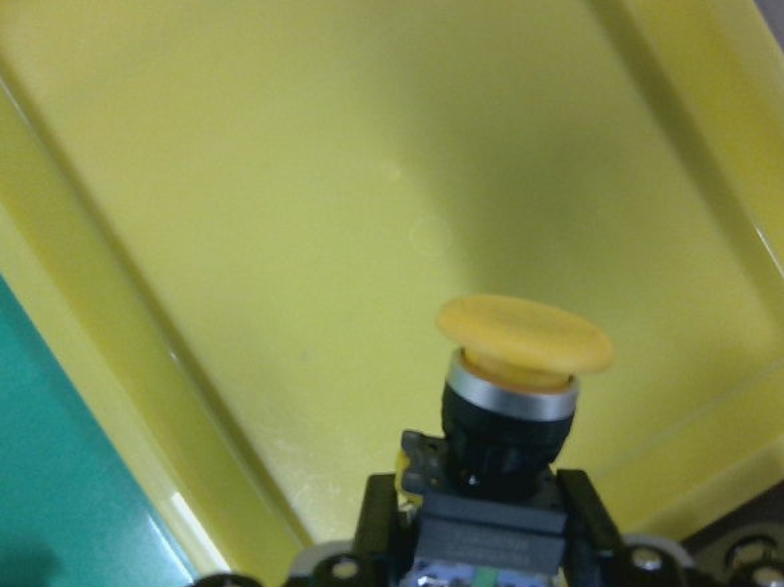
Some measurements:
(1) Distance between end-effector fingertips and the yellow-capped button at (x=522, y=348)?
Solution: Roughly 5 cm.
